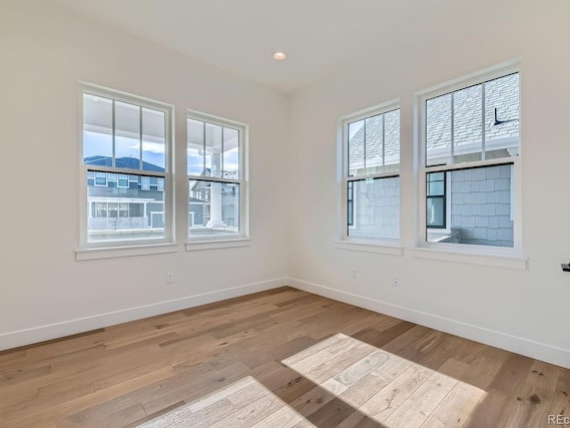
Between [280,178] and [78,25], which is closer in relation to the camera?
[78,25]

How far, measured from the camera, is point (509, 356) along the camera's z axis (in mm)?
2217

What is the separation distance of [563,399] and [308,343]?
171 centimetres

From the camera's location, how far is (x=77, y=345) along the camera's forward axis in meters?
2.51

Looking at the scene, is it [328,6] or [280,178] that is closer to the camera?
[328,6]

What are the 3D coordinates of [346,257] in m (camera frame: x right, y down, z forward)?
(0.79, 0.55, 3.64)

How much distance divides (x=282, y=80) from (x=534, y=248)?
3432mm

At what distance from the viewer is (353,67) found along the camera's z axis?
3.50 meters

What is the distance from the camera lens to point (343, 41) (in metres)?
3.09

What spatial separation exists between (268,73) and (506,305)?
3.65 meters

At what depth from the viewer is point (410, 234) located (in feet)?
9.78

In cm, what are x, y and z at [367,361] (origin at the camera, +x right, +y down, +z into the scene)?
(64, 114, 218)

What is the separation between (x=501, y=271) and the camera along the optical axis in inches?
92.7

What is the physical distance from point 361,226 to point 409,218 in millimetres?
756

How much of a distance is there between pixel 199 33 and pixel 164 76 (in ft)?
2.14

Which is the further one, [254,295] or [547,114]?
[254,295]

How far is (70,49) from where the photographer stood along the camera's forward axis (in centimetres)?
273

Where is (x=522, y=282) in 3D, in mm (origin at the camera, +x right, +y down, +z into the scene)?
(1923, 551, 2249)

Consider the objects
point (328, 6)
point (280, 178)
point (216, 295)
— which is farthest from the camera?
point (280, 178)

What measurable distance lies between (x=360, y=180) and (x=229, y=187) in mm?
1775

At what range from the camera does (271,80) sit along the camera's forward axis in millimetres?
3986

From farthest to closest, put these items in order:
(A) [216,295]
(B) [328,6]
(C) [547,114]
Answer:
(A) [216,295] → (B) [328,6] → (C) [547,114]

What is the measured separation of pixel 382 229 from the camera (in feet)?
11.1
